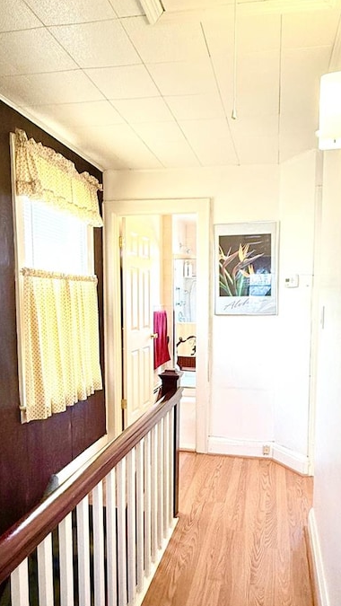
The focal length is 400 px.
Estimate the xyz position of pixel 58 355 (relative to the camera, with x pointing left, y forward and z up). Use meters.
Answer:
(0.77, 2.84, -0.38)

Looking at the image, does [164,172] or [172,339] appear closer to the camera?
[164,172]

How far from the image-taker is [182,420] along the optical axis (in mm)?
4294

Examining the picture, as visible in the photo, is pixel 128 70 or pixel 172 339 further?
pixel 172 339

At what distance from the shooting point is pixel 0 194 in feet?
8.03

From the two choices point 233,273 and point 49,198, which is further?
point 233,273

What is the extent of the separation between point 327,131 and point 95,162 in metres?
2.56

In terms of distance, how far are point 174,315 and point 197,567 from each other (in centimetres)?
463

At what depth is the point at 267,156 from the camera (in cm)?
319

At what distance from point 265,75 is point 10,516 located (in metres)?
2.83

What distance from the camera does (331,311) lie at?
1698 mm

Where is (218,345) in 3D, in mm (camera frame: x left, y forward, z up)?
(-428, 3461, -385)

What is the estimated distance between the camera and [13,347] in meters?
2.47

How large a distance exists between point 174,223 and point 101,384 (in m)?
3.62

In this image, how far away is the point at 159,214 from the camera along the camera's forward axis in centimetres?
361

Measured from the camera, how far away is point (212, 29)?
176 cm

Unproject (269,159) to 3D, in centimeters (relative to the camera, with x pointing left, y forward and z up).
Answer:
(-80, 324, 111)

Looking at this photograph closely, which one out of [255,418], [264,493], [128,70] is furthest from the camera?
[255,418]

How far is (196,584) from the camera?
71.0 inches

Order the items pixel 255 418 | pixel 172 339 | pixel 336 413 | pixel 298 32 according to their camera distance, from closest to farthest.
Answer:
pixel 336 413 → pixel 298 32 → pixel 255 418 → pixel 172 339

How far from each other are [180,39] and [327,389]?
164cm

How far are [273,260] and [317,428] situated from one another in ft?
5.16

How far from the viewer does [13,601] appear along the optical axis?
2.99 feet
